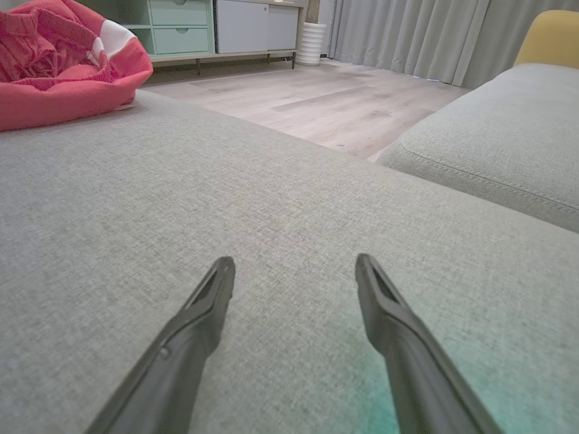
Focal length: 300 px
<question>how far away is point (371, 34) from the camera in this shot</question>
<answer>3323 millimeters</answer>
<question>In three-dimensional space, how far apart are point (513, 352) and point (432, 85)?</question>
<answer>3225 millimeters</answer>
<question>i need the depth for point (169, 86)</question>
<answer>1980 millimeters</answer>
<question>Depth of point (513, 352) from the viewer?</question>
<answer>101 millimeters</answer>
<question>the depth at point (432, 85)?</question>
<answer>2803 millimeters</answer>
<question>I want to know how far point (321, 387) is from the camera.</question>
<answer>87 millimeters</answer>
<question>Calculate the distance from point (371, 34) to point (497, 295).</question>
<answer>3855 millimeters</answer>
<question>Tell me the distance from the viewpoint to point (497, 295).</question>
<answer>126 millimeters</answer>
